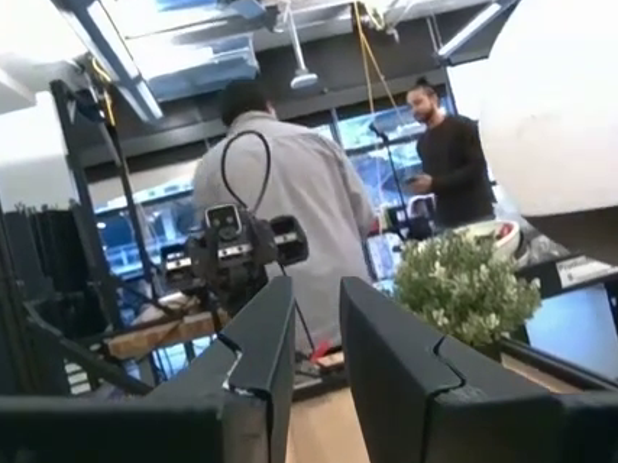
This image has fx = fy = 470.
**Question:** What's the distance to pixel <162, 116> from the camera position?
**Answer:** 471.2 centimeters

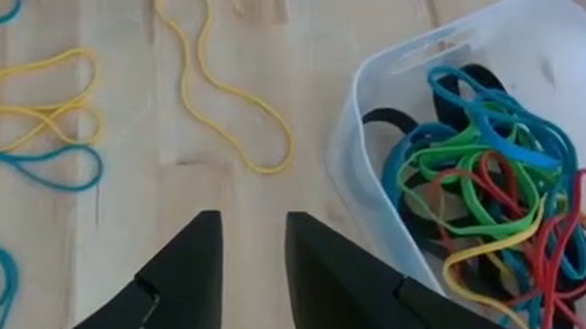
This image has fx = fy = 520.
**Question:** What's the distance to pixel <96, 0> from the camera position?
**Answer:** 31.9 centimeters

